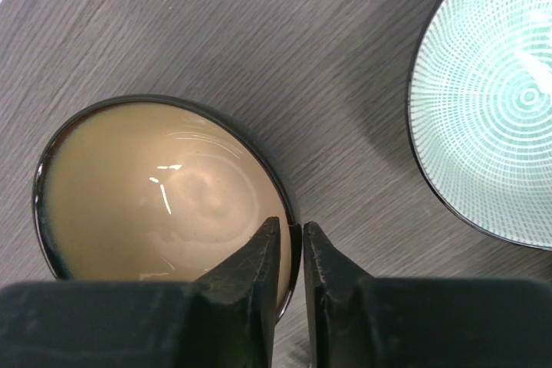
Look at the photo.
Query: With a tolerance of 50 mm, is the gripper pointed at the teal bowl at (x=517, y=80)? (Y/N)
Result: N
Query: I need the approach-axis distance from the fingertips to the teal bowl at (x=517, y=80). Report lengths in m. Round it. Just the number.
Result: 0.05
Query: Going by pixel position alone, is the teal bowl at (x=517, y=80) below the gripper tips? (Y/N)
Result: N
